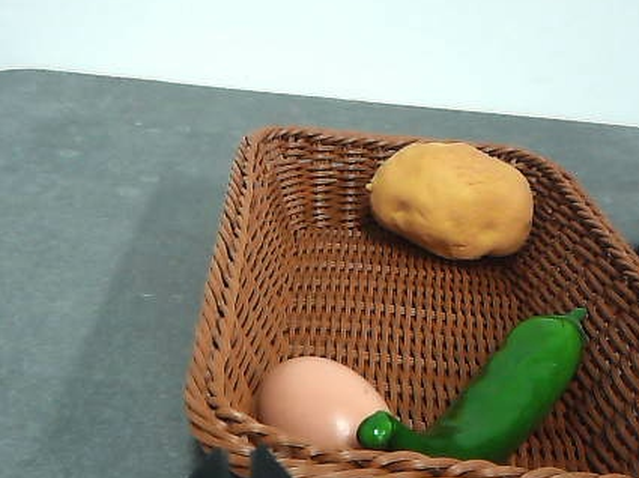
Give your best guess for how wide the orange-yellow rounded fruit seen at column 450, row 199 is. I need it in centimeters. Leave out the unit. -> 6.4
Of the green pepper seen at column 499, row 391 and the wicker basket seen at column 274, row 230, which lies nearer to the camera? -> green pepper
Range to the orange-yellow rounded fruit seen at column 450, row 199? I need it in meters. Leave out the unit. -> 0.371
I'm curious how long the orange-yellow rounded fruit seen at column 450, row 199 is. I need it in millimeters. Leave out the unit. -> 92
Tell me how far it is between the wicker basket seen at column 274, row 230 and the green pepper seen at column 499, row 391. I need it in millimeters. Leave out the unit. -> 161
